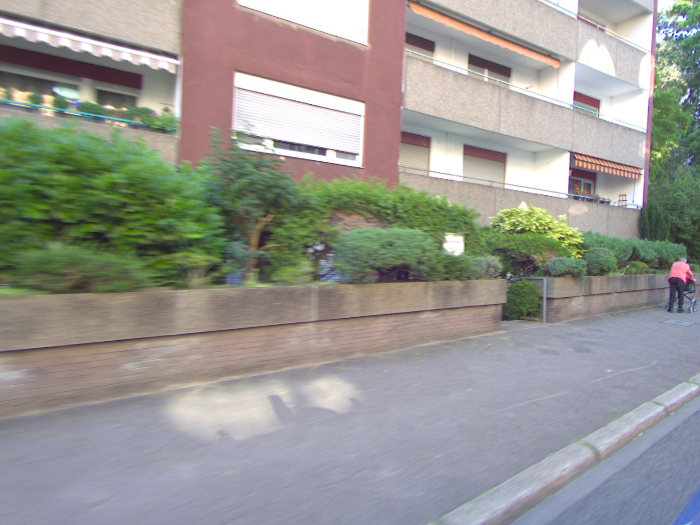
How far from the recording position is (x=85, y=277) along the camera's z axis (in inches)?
153

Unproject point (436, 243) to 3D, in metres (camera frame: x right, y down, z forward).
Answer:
(1.21, -0.26, 6.09)

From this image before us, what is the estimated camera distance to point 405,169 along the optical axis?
1075cm

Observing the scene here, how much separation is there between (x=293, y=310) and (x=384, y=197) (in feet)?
7.64

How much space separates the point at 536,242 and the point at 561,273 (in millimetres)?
897

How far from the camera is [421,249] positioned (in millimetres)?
5844

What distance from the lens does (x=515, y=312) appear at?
9504 millimetres

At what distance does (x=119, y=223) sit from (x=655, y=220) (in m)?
16.9

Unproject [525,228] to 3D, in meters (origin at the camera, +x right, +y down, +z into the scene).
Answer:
(4.05, -0.76, 9.95)

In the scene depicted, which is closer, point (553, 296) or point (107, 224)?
point (107, 224)

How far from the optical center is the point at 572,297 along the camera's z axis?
923 centimetres

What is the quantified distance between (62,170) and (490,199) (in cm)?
1037

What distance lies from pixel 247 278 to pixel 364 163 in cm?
547

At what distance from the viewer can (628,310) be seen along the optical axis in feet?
35.3

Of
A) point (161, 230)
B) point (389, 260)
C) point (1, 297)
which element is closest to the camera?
point (1, 297)

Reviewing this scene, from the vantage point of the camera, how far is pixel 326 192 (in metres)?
5.99

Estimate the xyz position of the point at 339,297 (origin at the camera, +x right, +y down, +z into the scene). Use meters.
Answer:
(-0.13, 0.42, 5.40)

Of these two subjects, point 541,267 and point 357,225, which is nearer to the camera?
point 357,225

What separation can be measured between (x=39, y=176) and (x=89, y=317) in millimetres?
1225

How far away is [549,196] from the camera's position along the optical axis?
13.2 metres

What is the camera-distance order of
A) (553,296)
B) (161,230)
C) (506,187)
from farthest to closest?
1. (506,187)
2. (553,296)
3. (161,230)

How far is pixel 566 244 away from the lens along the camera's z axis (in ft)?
30.4

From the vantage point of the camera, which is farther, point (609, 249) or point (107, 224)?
point (609, 249)
